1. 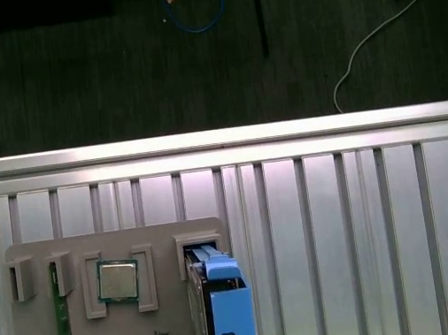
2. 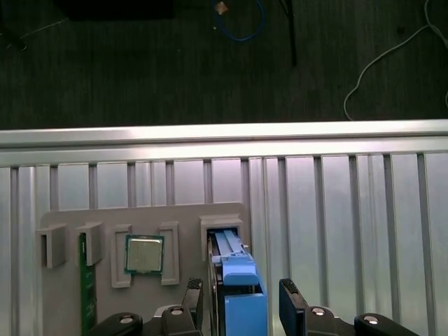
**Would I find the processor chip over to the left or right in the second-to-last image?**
Left

